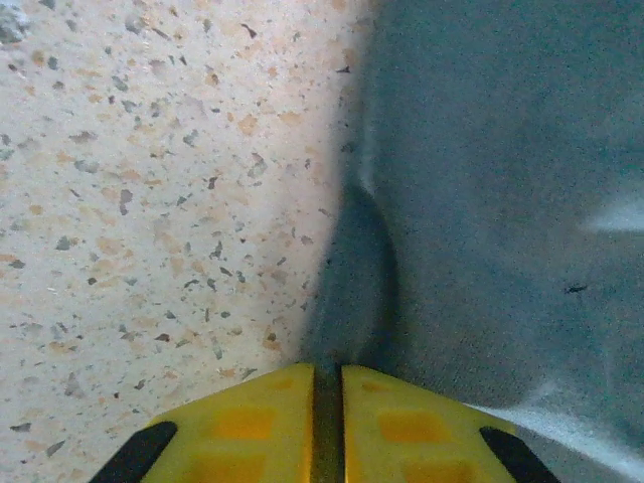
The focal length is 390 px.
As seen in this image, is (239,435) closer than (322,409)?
Yes

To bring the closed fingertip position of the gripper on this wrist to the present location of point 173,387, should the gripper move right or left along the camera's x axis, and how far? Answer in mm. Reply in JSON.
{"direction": "left", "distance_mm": 33}

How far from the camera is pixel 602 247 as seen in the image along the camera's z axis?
10.0 cm

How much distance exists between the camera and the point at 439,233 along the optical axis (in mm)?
92

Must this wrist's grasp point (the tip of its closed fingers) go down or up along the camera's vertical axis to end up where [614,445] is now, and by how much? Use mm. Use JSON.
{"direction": "down", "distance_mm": 20}

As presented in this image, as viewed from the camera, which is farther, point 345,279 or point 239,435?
point 345,279

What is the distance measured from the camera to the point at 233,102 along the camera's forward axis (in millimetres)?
80

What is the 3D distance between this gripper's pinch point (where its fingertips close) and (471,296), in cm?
4.1

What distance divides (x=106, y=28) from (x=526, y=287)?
0.11 metres

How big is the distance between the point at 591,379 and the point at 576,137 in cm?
6.3

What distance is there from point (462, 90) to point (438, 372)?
6.8cm

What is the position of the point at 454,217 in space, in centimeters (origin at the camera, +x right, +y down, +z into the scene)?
(3.1, -0.5, 9.3)

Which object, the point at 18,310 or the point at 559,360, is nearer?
the point at 18,310

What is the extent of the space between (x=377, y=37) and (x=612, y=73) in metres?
0.06

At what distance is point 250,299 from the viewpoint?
8.5cm

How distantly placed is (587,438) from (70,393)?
0.409 ft

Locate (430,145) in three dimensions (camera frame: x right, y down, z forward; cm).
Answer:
(2.5, -2.2, 9.1)

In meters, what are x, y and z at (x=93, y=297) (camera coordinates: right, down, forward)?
(-0.045, 0.011, 0.076)

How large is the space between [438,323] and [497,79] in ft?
0.20

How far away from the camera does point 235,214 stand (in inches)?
3.26

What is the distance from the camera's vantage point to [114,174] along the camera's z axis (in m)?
0.07

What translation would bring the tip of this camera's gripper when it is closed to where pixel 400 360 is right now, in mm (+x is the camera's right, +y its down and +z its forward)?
(18, -6, 0)

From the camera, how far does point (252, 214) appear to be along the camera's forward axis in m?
0.08

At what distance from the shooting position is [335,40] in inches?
3.33

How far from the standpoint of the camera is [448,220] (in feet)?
0.30
